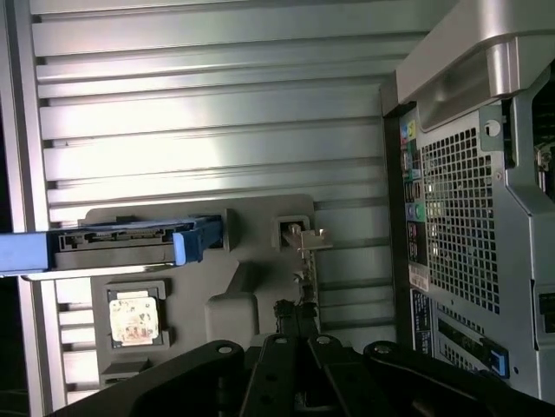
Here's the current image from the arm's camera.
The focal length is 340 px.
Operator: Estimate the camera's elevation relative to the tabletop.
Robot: Approx. 0.333m
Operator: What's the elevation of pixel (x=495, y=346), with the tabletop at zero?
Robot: Approx. 0.138m
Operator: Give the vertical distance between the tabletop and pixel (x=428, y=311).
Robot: Approx. 0.017m
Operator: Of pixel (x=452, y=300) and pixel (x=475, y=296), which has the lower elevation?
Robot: Pixel (x=452, y=300)
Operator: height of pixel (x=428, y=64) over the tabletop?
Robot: Approx. 0.107m
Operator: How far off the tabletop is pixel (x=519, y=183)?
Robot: Approx. 0.152m
